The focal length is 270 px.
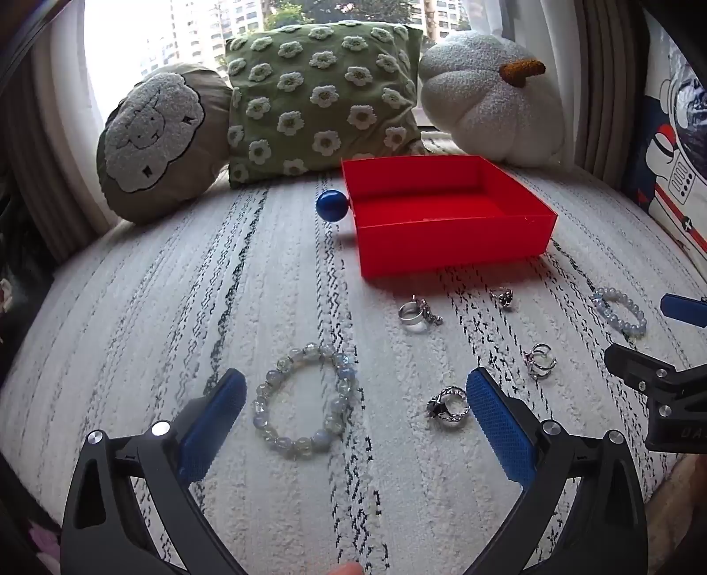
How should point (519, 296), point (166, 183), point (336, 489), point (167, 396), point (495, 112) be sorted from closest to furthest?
point (336, 489) < point (167, 396) < point (519, 296) < point (495, 112) < point (166, 183)

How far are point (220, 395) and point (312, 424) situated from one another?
0.266ft

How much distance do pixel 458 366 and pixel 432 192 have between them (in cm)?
26.0

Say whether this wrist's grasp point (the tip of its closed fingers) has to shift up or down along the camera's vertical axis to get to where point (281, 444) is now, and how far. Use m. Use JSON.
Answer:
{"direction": "down", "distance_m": 0.053}

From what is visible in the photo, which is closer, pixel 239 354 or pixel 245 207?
pixel 239 354

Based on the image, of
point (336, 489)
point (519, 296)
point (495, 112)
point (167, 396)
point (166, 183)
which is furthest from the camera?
point (166, 183)

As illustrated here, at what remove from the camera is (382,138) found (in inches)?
15.41

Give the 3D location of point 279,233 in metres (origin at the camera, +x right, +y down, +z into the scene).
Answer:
(-0.086, -0.071, 0.308)

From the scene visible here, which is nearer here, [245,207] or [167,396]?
[167,396]

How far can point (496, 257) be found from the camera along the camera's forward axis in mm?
228

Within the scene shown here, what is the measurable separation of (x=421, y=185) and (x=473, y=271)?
17.1 centimetres

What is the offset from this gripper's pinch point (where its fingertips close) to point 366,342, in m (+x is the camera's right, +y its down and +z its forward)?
(0.010, 0.000, 0.060)

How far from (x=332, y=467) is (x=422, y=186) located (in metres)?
0.341

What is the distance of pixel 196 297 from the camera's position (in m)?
0.245

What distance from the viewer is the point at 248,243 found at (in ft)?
0.986

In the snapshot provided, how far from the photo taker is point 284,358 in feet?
0.590

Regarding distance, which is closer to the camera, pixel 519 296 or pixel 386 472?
pixel 386 472

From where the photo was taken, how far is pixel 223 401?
0.086 meters

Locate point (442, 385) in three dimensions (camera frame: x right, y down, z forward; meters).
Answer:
(0.058, 0.058, 0.160)

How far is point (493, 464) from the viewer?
0.384ft

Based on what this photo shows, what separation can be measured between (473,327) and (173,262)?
0.351 m

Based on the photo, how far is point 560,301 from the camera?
0.633 feet

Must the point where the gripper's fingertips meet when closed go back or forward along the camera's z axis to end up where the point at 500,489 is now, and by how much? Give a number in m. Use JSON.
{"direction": "back", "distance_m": 0.026}

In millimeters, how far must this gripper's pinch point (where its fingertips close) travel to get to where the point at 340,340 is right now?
64

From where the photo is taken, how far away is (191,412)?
0.072 m

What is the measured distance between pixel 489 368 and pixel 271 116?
18.52 inches

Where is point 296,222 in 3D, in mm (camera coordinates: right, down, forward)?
(-69, -87, 321)
